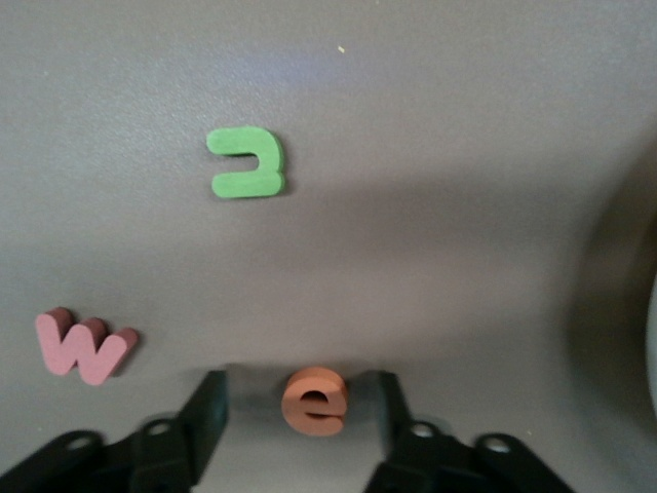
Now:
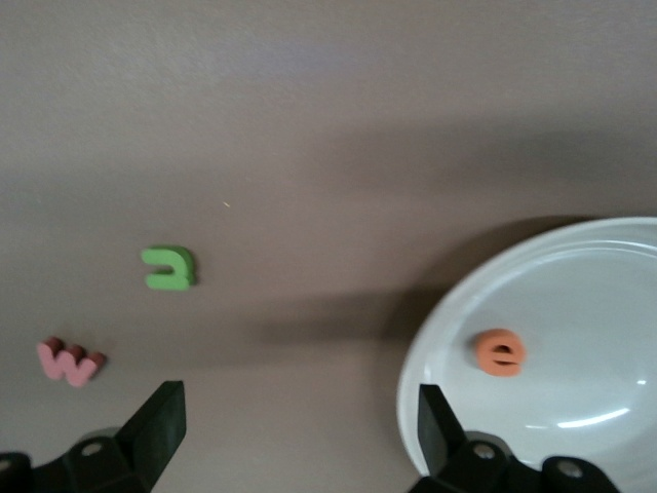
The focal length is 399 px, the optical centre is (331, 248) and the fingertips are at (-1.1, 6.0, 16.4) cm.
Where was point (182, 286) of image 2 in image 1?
[272, 188]
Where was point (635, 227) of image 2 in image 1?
out of view
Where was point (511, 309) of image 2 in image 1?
out of view
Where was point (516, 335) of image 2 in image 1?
out of view
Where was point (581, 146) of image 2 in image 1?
out of view
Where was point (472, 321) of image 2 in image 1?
out of view
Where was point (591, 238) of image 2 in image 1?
out of view
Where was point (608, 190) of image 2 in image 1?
out of view
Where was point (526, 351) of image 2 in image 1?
out of view
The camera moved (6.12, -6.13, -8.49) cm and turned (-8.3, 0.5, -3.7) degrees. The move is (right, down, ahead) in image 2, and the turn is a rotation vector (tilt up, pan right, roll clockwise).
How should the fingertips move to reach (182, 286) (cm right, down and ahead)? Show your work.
Match in image 1: (272, 188)
Lens distortion: small
Without the rotation = (272, 188) rotated by (8.3, -0.5, 3.7) degrees = (272, 123)
Disparity in y = 123 - 286 = -163 px
Pixels from centre = 123 - 248 = -125 px
Depth = (focal length · move down - pixels from centre · move ahead) / disparity = (399 · (-6.13) - (-125) · (-8.49)) / (-163) = (-2445.87 - 1061.25) / (-163) = -3507.12 / (-163) = 21.5 cm
Right of the camera = (x - centre x) · depth / focal length = (182 - 331) · 21.5 / 399 = -8.0 cm
Down from the camera = (y - centre y) · depth / focal length = (286 - 248) · 21.5 / 399 = 2.0 cm
From the fingertips = (right, down, depth) - fingertips = (-8.0, 2.0, 21.5) - (-1.1, 6.0, 16.4) = (-6.9, -4.0, 5.1) cm
Between the fingers? no
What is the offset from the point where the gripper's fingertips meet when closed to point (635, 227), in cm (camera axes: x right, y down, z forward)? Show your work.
Match in image 1: out of view, so can't triangulate
Depth ≈ 17.4 cm
Right of the camera ≈ 13.5 cm
Down from the camera ≈ -0.9 cm
From the fingertips = (right, down, depth) - fingertips = (13.5, -0.9, 17.4) - (-1.1, 6.0, 16.4) = (14.6, -6.9, 1.0) cm
Between the fingers? no
